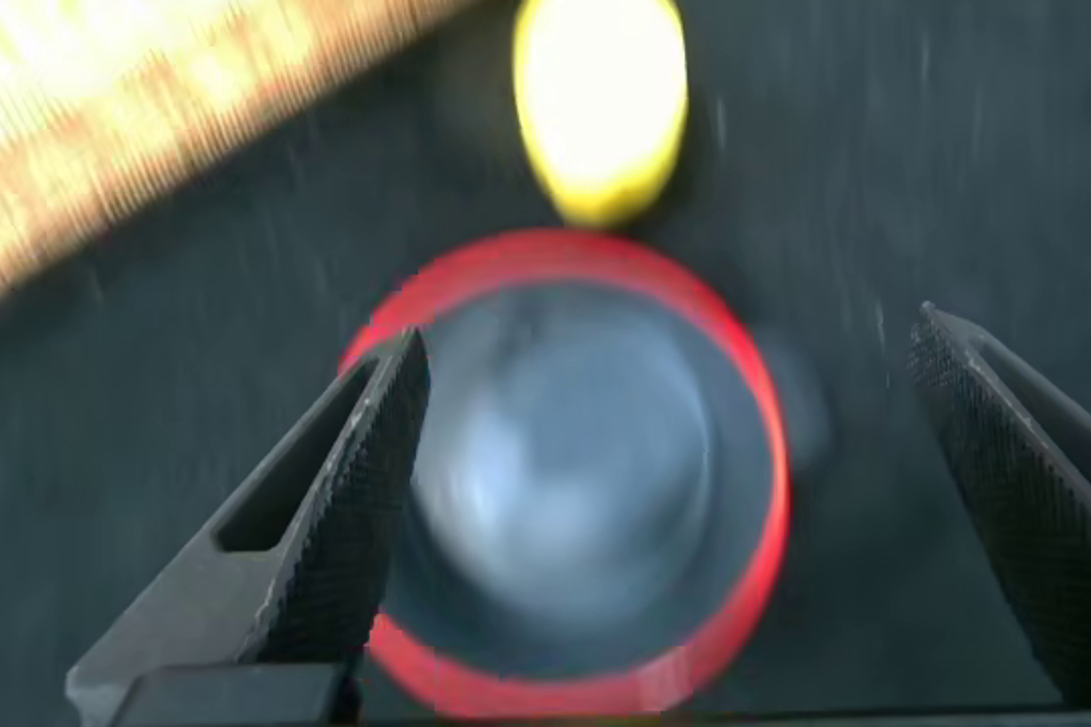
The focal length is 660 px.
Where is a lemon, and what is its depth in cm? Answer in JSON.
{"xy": [599, 51], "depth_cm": 22.5}
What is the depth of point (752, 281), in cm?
28.1
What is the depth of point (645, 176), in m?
0.24
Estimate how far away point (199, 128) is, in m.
0.25
